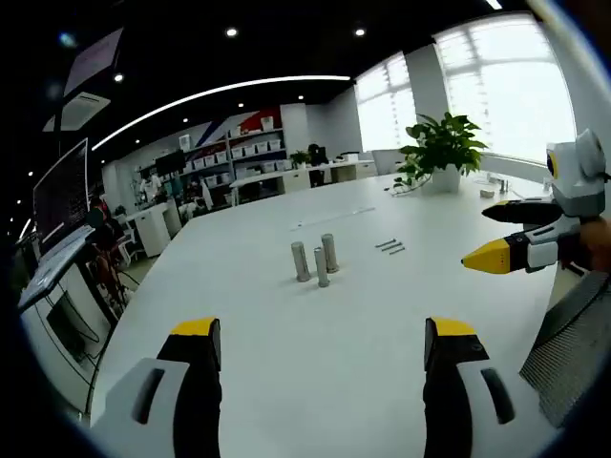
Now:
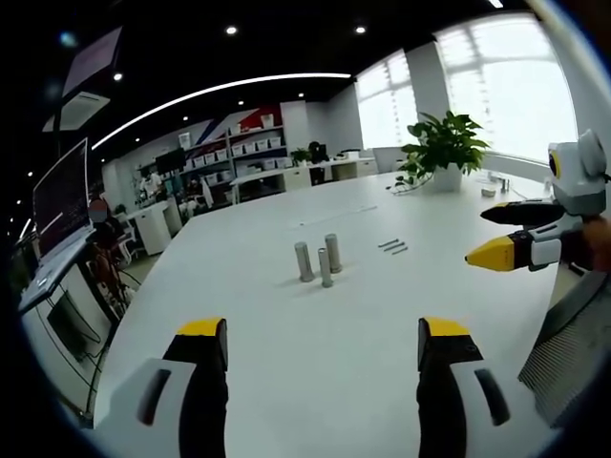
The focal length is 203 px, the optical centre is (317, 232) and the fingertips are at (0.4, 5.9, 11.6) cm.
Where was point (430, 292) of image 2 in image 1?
[426, 294]
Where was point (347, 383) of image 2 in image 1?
[342, 382]
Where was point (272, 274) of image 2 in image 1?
[269, 274]
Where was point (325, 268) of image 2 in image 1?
[321, 268]
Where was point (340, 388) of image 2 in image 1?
[334, 388]
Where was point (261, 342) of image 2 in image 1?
[255, 340]
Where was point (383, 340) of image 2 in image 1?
[379, 340]
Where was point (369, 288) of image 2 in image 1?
[365, 289]
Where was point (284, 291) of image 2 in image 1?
[280, 291]
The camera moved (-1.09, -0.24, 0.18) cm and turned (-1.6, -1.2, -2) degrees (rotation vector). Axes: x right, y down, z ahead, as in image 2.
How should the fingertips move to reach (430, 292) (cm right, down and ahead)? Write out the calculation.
Match in image 1: (426, 294)
Lens distortion: too large to triangulate
Depth by eye ≈ 25.4 cm
Right of the camera ≈ 16.4 cm
Down from the camera ≈ 8.7 cm
Offset = (right, down, depth) − fingertips = (16.4, 8.7, 25.4) − (0.4, 5.9, 11.6) = (16.0, 2.8, 13.8) cm
Would the fingertips close on that exact spot? no
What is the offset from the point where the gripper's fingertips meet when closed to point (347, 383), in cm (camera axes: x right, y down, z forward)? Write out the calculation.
Match in image 1: (342, 382)
Lens distortion: too large to triangulate
Depth by eye ≈ 15.7 cm
Right of the camera ≈ 3.0 cm
Down from the camera ≈ 14.8 cm
Offset = (right, down, depth) − fingertips = (3.0, 14.8, 15.7) − (0.4, 5.9, 11.6) = (2.6, 8.9, 4.1) cm
Would the fingertips close on that exact spot? no
